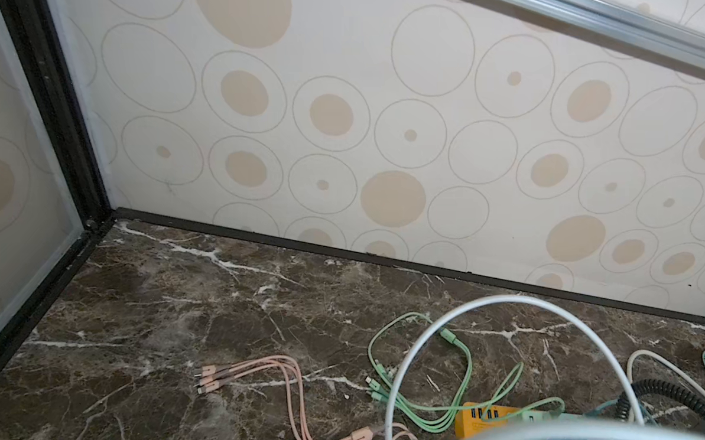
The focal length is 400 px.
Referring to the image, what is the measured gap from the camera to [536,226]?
25.20 inches

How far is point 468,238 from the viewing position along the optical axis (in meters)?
0.672

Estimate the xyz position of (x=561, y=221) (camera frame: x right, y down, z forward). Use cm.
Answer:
(36.1, 0.1, 62.6)

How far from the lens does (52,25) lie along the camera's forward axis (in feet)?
1.748

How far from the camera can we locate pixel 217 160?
25.06 inches

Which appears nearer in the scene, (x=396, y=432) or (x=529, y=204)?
(x=396, y=432)

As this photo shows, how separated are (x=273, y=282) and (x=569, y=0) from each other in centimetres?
51.1

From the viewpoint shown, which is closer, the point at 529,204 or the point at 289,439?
the point at 289,439

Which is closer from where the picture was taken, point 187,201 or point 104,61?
point 104,61

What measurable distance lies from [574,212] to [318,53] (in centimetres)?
45.9

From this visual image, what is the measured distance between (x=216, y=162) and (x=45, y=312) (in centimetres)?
26.3

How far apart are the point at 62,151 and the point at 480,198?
58.2cm

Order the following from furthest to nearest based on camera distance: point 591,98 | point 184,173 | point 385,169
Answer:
point 184,173 > point 385,169 > point 591,98

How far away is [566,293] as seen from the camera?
2.302 feet

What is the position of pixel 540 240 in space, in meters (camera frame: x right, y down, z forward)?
(0.337, 0.034, 0.658)

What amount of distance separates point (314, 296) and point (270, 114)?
0.809 feet

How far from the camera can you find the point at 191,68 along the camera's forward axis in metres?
0.554

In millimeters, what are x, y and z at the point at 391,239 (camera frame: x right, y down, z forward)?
(73, 33, 692)

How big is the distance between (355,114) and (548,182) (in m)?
0.313

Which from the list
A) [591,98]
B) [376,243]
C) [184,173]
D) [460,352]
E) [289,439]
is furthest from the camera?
[376,243]

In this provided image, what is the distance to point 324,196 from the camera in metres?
0.653

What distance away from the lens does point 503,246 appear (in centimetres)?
67.5

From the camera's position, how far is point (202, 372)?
1.660ft
